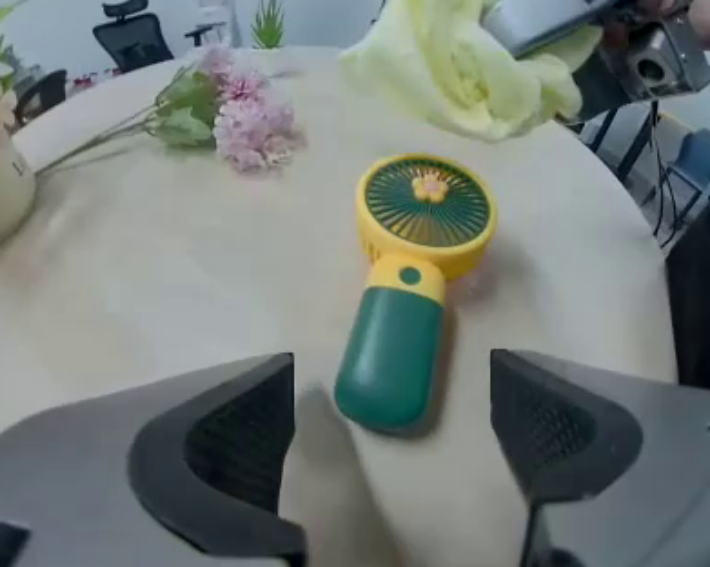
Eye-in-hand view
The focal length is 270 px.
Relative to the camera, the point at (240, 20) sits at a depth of 161.6 centimetres.
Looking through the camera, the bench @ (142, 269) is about 15.7 centimetres away.
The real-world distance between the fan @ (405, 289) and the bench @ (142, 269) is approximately 16.1 centimetres.
